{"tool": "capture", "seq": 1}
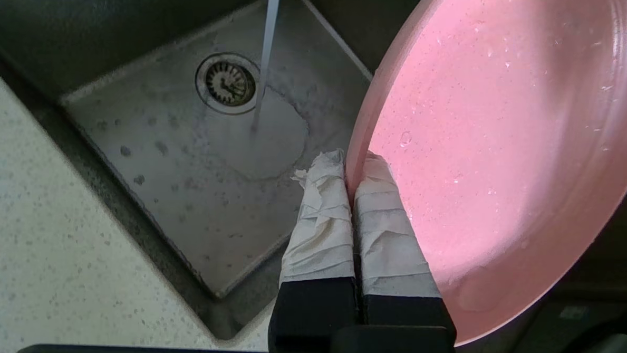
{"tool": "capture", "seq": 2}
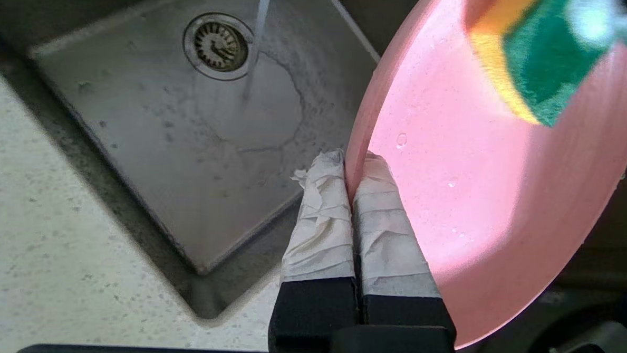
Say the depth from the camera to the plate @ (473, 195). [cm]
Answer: 20 cm
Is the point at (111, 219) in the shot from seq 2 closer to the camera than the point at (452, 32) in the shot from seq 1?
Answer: no
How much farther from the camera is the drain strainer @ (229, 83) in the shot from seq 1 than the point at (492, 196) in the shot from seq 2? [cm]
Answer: 41 cm
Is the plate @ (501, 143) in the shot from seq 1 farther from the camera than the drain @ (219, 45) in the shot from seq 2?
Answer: no
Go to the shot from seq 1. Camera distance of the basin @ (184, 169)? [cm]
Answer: 54 cm
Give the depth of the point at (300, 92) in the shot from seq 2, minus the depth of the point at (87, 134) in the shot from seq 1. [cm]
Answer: 10 cm
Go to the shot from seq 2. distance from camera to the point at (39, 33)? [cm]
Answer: 45 cm
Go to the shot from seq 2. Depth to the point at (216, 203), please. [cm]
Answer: 50 cm
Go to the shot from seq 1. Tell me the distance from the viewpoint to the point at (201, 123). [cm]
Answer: 58 cm
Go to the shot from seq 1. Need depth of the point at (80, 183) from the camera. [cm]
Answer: 30 cm
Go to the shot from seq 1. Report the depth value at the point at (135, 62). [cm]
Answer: 56 cm
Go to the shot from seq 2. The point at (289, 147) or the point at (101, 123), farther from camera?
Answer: the point at (289, 147)
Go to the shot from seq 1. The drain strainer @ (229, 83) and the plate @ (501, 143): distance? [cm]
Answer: 52 cm
